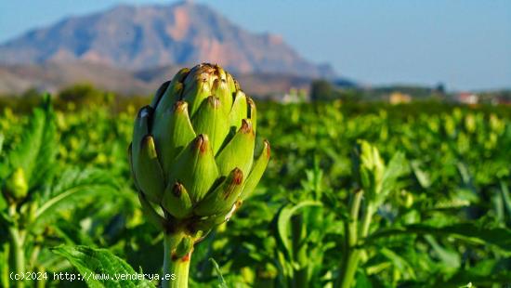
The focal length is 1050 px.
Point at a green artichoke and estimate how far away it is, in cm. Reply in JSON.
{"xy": [196, 150], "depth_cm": 61.5}
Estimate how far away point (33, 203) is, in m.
0.91
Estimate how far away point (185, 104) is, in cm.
61.6
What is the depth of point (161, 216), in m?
0.66
